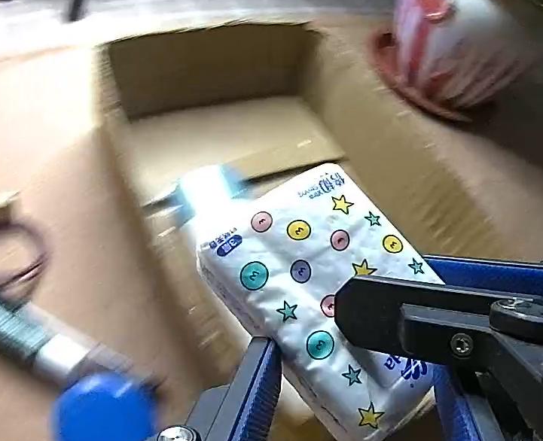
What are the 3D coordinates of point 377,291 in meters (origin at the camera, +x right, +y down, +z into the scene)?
(0.024, 0.016, 0.102)

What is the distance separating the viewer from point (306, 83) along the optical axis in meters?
0.351

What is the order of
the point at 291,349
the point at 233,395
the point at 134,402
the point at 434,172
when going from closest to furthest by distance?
1. the point at 233,395
2. the point at 291,349
3. the point at 134,402
4. the point at 434,172

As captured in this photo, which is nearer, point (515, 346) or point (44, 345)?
point (515, 346)

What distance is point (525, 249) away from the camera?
33.4 cm

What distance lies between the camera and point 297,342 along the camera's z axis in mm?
119

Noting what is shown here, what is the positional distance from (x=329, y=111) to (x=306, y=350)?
9.80 inches

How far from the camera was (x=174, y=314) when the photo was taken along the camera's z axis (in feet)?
0.779

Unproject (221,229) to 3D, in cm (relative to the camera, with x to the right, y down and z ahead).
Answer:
(-1.4, 0.3, 13.1)

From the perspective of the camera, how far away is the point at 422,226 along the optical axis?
0.932 ft

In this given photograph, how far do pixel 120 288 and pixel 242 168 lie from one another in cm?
11.1

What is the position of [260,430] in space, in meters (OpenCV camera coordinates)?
(-0.004, 0.046, 0.096)

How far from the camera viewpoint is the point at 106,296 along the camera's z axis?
233 millimetres

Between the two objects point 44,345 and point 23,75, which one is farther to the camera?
point 23,75

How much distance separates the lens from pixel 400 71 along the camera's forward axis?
0.429 metres

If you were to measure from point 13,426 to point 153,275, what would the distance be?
0.112 metres

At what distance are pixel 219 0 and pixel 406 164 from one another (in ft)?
0.963

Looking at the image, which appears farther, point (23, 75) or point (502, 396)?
point (23, 75)

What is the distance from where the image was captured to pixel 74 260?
0.790ft

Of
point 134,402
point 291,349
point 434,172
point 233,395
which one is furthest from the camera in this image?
point 434,172

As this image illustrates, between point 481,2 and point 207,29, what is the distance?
0.210m

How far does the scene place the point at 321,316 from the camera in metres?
0.123

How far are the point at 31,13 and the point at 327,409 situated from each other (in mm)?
428
